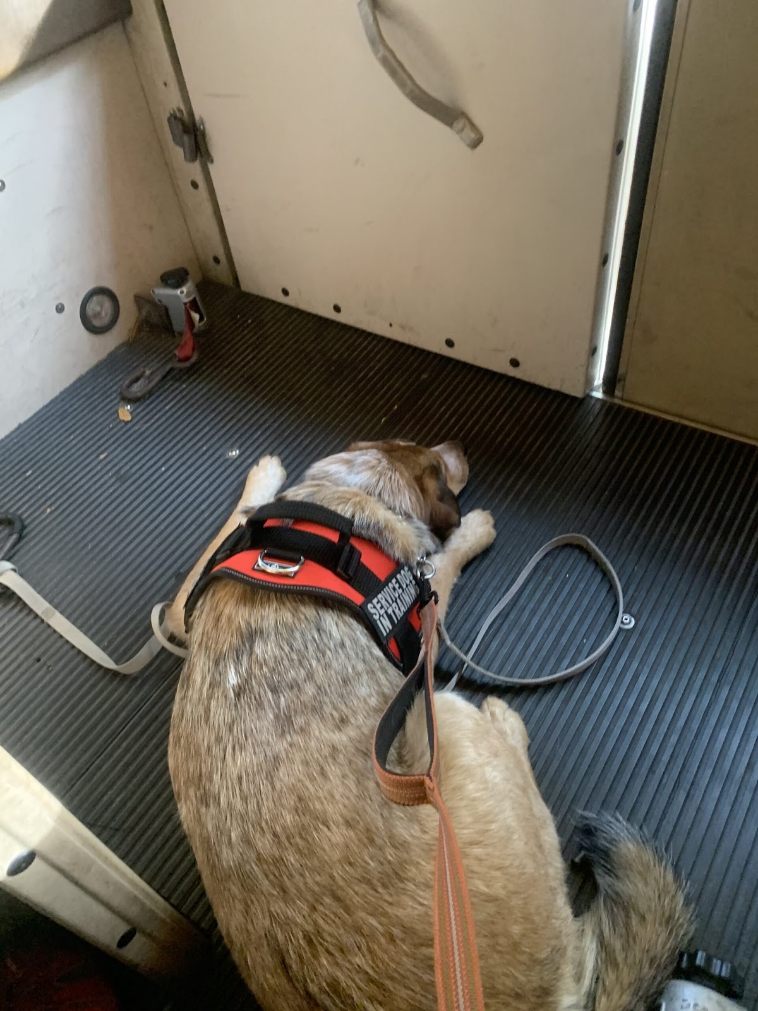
Operator: Distance of the red dog harness at (x=323, y=572) from the lens? Measure in feet. Tell me briefly.
Robot: Roughly 3.8ft.
Operator: Give me the range from the camera to the spot at (x=395, y=548). Measure in feet. Tell me briefly.
Robot: Depth: 4.0ft.
Operator: please estimate depth for the spot at (x=542, y=44)
Measure in feet. Tell me briefly.
Robot: 4.3ft or so.
Operator: How far from the camera would you say the spot at (x=26, y=208) is? Measure in feet. Answer in a sentence.
Robot: It's 5.4ft away.
Operator: What's the camera depth reading for the spot at (x=590, y=488)? Measure in feet. Tell me briefly.
Robot: Looks like 5.1ft.
Operator: How far do you reckon the spot at (x=590, y=488) is from the red dog harness at (x=323, y=572)? Measure in feet. Tell me briefly.
Robot: Close to 1.9ft.
